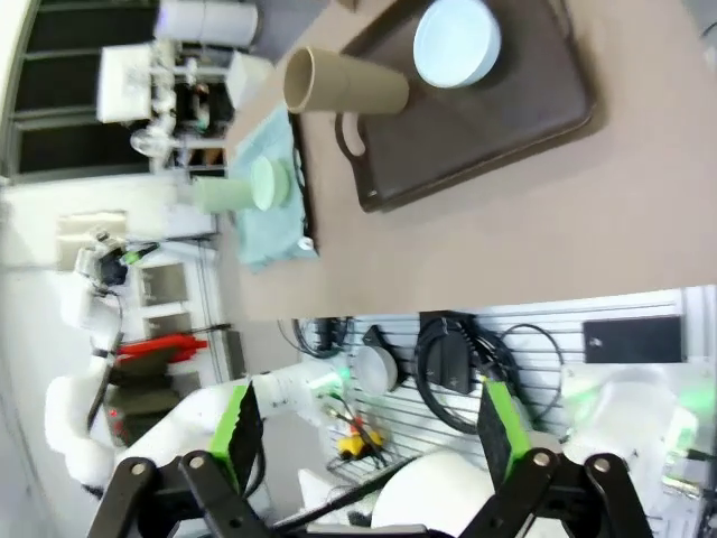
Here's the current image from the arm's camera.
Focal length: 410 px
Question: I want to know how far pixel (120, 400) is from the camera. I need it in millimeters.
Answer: Approx. 3419 mm.

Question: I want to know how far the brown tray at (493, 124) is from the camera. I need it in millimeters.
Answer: Approx. 434 mm.

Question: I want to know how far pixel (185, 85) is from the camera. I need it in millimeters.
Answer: Approx. 2828 mm.

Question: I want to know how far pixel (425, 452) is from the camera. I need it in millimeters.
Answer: Approx. 833 mm.

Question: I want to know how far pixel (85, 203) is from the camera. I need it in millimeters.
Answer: Approx. 3525 mm.

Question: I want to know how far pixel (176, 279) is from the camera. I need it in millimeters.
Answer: Approx. 4197 mm.

